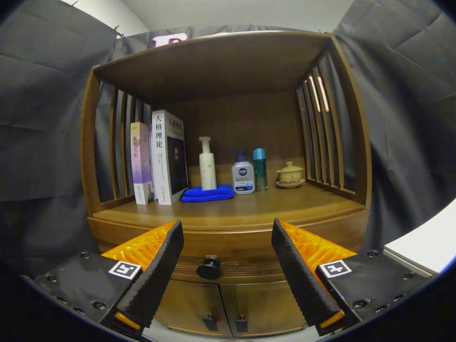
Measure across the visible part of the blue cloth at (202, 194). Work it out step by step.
Real size ≈ 13.1 cm
Edges: (182, 196), (233, 191)
Size in the image = √((233 - 182)² + (196 - 191)²) = 51 px
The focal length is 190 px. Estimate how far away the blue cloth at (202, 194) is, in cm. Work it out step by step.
Distance = focal length · real size / size in the image = 190 · 13.1 / 51 = 48.8 cm
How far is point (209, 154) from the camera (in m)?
0.525
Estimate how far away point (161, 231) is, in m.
0.119
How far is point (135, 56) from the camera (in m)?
0.313
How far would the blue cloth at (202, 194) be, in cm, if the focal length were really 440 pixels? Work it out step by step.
Distance = focal length · real size / size in the image = 440 · 13.1 / 51 = 113.0 cm
